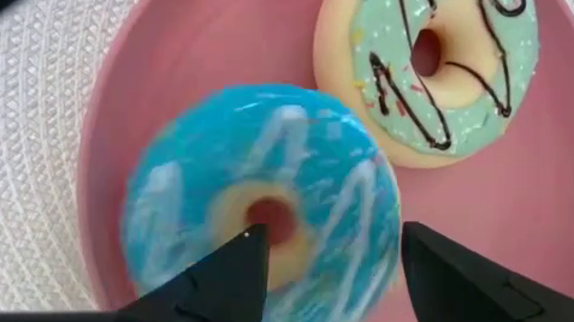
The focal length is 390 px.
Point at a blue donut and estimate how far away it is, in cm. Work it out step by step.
Location: (272, 144)
Endpoints: (149, 146), (388, 282)
Apparent span = sqrt((388 - 149)^2 + (282 - 146)^2) = 275 px
Real span: about 7.7 cm
Depth = focal length * real span / apparent span = 390 * 7.7 / 275 = 10.9 cm
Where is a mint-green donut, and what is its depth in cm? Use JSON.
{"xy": [441, 130], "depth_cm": 12.7}
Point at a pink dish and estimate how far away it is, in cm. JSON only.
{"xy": [219, 30], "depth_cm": 13.0}
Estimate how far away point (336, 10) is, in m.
0.12
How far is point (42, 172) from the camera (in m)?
0.13
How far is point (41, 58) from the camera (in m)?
0.12
